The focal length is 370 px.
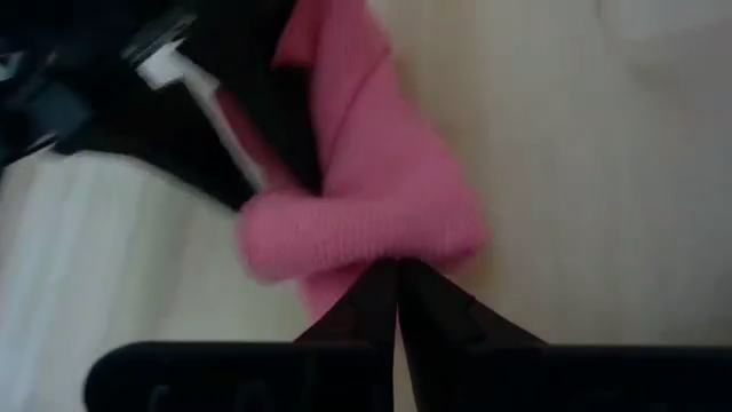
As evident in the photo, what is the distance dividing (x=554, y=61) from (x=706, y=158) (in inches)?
2.33

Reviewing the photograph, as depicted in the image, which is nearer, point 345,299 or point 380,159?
point 345,299

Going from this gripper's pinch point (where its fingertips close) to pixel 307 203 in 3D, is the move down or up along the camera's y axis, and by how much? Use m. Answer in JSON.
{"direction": "up", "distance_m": 0.021}

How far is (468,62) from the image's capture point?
15.6cm

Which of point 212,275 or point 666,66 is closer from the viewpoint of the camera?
point 666,66

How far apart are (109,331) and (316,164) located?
16.6 centimetres

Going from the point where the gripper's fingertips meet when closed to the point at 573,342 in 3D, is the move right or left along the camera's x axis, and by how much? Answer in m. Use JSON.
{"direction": "right", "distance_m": 0.051}

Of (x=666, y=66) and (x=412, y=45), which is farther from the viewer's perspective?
(x=412, y=45)

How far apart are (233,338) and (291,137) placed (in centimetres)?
9.5

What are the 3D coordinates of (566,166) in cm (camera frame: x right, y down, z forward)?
(6.7, -1.5, 12.6)

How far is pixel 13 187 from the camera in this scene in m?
0.32

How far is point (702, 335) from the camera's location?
0.10 m

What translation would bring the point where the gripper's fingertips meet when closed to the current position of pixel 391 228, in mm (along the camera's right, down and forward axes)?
(-4, -14, -4)

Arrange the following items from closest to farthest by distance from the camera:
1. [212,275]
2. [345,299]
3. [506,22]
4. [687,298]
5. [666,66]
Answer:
[345,299] → [687,298] → [666,66] → [506,22] → [212,275]

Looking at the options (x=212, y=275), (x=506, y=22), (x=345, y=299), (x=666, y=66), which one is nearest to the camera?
(x=345, y=299)

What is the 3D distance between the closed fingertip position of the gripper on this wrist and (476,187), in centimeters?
4.9

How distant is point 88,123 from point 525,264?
155 mm

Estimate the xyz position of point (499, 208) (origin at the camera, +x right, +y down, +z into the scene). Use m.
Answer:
(0.046, 0.000, 0.131)

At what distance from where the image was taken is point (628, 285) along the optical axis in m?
0.11

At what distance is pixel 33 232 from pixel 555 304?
0.35 meters

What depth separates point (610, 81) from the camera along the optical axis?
12.8cm

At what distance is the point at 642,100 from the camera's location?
12.2cm

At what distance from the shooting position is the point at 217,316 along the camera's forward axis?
173 mm

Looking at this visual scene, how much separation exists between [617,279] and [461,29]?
0.389 feet

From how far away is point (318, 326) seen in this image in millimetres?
64

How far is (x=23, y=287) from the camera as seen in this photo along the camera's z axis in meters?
0.26

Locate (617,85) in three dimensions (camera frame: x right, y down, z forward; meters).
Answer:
(0.086, -0.043, 0.126)
